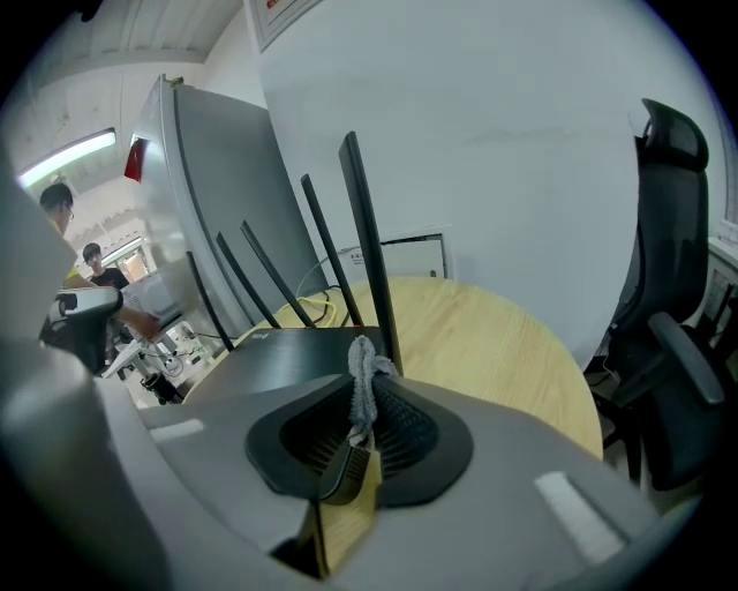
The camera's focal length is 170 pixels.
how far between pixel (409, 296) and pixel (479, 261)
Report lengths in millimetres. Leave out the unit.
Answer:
180
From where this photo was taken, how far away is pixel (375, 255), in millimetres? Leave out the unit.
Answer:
103
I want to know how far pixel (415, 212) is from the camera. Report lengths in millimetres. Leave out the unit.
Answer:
345
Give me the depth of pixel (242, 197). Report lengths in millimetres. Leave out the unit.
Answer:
419
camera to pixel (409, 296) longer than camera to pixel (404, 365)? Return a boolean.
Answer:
true
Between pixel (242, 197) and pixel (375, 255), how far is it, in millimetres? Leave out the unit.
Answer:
557
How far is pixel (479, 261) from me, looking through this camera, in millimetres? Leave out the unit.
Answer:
334
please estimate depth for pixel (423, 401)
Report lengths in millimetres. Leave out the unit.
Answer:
69
